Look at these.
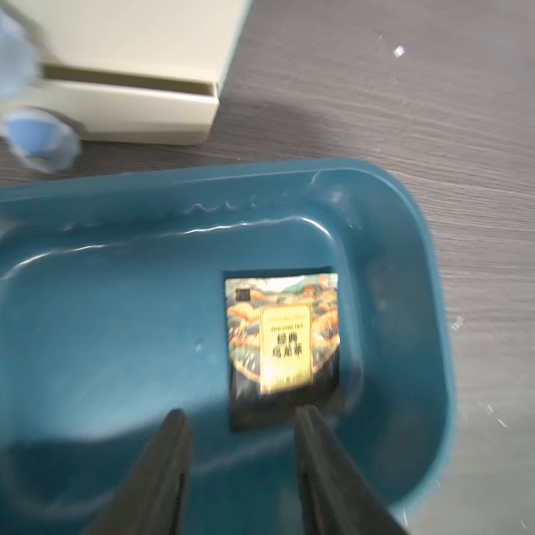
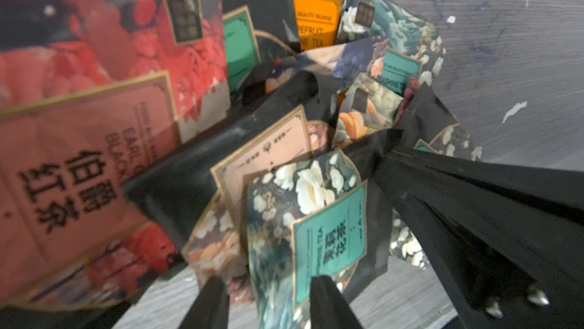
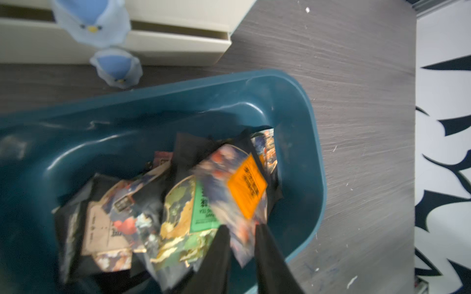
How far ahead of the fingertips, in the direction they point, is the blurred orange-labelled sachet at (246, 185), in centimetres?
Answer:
4.6 cm
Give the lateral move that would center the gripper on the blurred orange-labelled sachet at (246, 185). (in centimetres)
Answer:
0.6 cm right
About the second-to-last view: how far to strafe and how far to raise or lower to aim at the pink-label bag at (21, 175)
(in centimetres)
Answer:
4.7 cm left / 5.7 cm up
